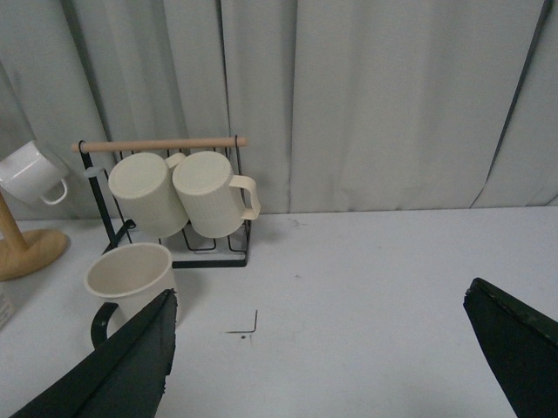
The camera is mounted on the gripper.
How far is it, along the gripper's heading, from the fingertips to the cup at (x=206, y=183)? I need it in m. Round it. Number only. 0.31
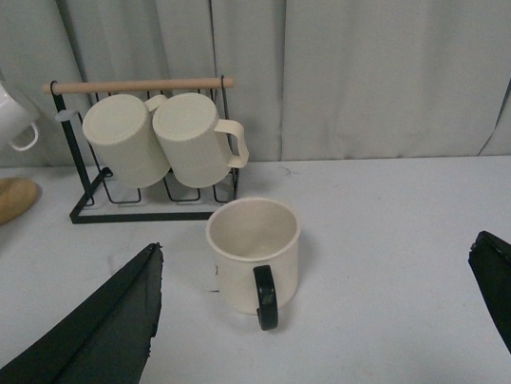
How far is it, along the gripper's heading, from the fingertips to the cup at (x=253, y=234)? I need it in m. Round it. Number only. 0.26
